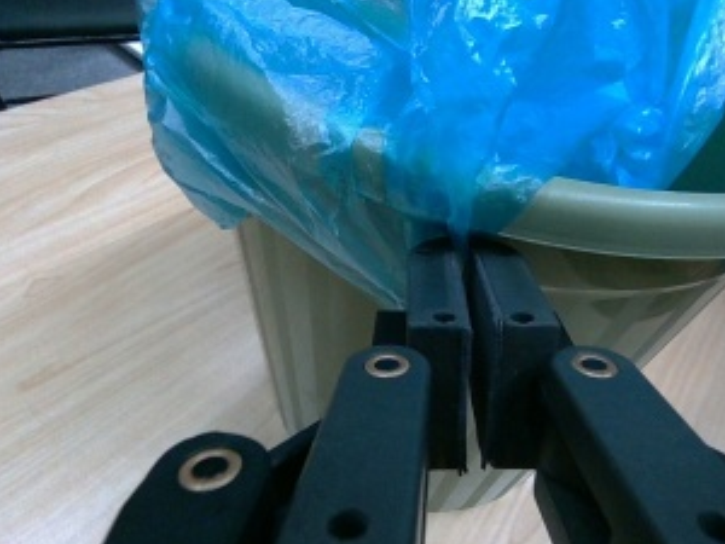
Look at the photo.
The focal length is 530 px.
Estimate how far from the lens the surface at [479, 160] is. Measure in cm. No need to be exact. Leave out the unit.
9
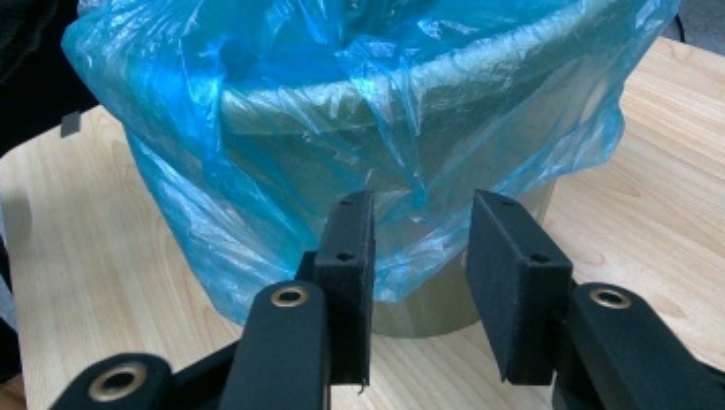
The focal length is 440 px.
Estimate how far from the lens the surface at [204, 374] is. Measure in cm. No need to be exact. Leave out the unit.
7
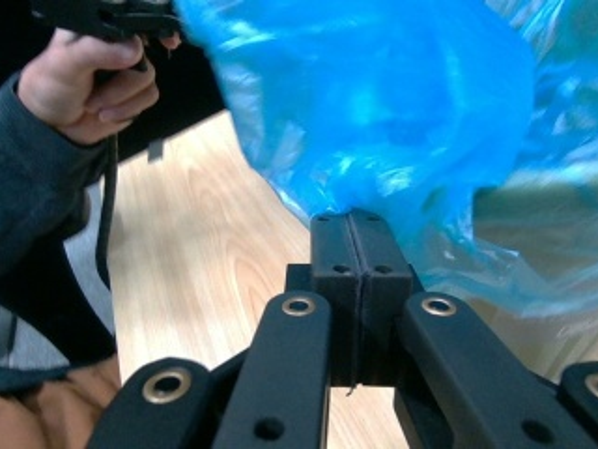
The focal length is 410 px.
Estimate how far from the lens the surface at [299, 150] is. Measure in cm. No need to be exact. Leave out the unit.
14
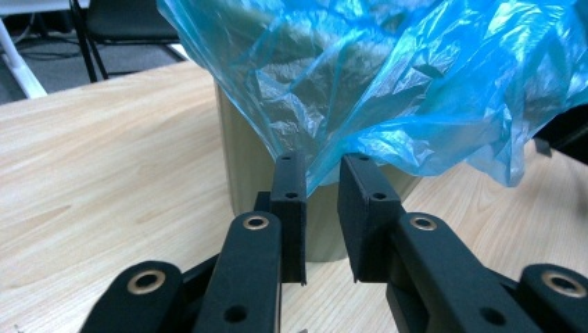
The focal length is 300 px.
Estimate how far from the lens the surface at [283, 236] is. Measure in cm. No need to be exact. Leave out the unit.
8
